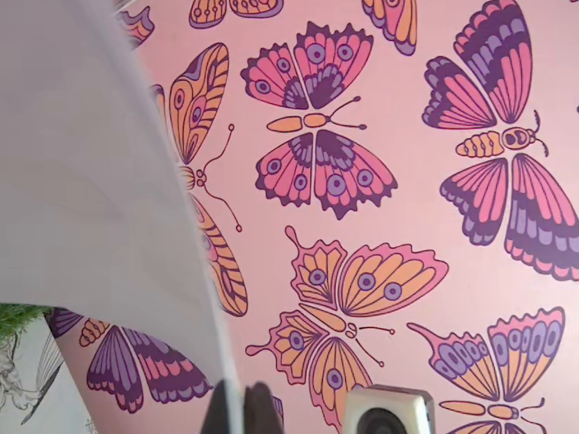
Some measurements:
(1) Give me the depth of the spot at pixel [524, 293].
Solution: 59.6 cm
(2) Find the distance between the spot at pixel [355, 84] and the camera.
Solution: 59.0 cm
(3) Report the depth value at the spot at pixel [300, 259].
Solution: 61.2 cm
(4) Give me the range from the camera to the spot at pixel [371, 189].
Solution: 59.9 cm
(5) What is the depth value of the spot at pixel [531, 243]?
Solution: 59.1 cm
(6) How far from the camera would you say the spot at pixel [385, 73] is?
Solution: 58.6 cm
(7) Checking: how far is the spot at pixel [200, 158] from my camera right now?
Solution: 61.3 cm
